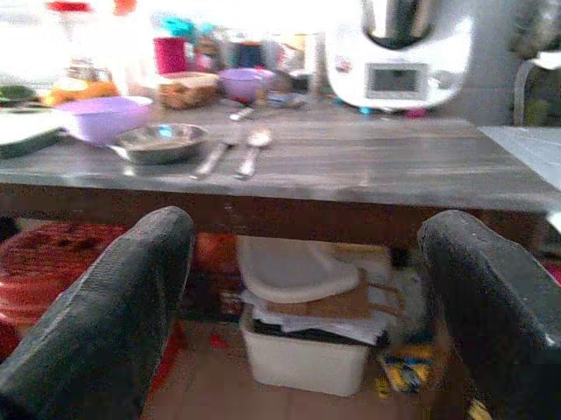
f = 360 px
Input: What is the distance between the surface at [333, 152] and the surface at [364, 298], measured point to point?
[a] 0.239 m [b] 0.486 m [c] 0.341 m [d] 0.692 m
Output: b
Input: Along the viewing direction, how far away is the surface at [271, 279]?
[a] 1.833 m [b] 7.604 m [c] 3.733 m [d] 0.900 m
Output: d
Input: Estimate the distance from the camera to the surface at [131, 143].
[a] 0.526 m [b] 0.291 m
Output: a
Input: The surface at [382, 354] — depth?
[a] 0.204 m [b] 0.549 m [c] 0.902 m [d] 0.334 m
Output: c
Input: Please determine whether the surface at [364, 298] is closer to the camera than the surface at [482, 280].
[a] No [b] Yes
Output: a
